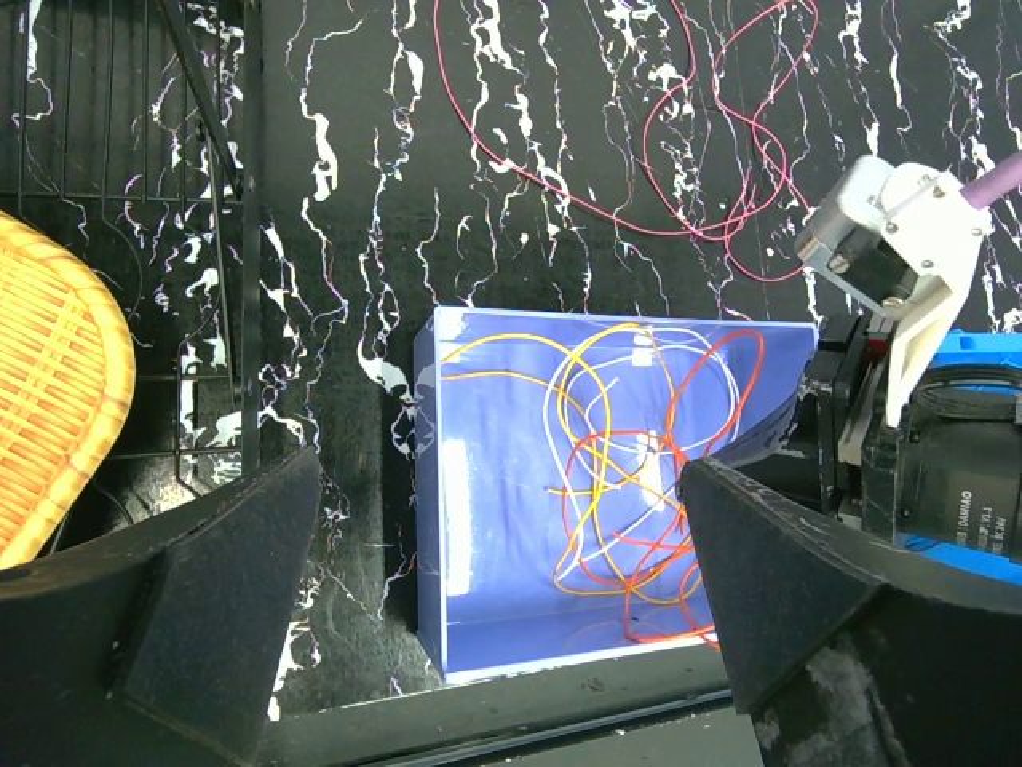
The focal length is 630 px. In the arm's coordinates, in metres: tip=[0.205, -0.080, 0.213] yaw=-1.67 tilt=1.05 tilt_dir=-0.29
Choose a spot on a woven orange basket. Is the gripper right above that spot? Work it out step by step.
Woven orange basket: at (66, 339)
Spot straight below the gripper: (391, 479)
Error right in the picture: about -0.141 m
Error up in the picture: about 0.053 m
Picture right, in the arm's axes = (cos(yaw), sin(yaw)) = (cos(-1.67), sin(-1.67)) = (-0.099, -0.995)
Picture up, in the arm's axes = (-sin(yaw), cos(yaw)) = (0.995, -0.099)
Move = error right * picture right + error up * picture up = -0.141 * (-0.099, -0.995) + 0.053 * (0.995, -0.099) = (0.067, 0.135) m
Target = tip + move = (0.205, -0.080) + (0.067, 0.135) = (0.272, 0.055) m
Length of the move = sqrt(0.067^2 + 0.135^2) = 0.151 m
Lined up (within 0.02 m)? 0.151 >= 0.02, so no
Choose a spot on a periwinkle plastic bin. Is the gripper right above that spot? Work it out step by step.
Periwinkle plastic bin: at (495, 615)
Spot straight below the gripper: (391, 479)
Error right in the picture: about 0.061 m
Error up in the picture: about -0.075 m
Picture right, in the arm's axes = (cos(yaw), sin(yaw)) = (cos(-1.67), sin(-1.67)) = (-0.099, -0.995)
Picture up, in the arm's axes = (-sin(yaw), cos(yaw)) = (0.995, -0.099)
Move = error right * picture right + error up * picture up = 0.061 * (-0.099, -0.995) + (-0.075) * (0.995, -0.099) = (-0.081, -0.053) m
Target = tip + move = (0.205, -0.080) + (-0.081, -0.053) = (0.124, -0.133) m
Length of the move = sqrt((-0.081)^2 + (-0.053)^2) = 0.097 m
Lined up (within 0.02 m)? 0.097 >= 0.02, so no
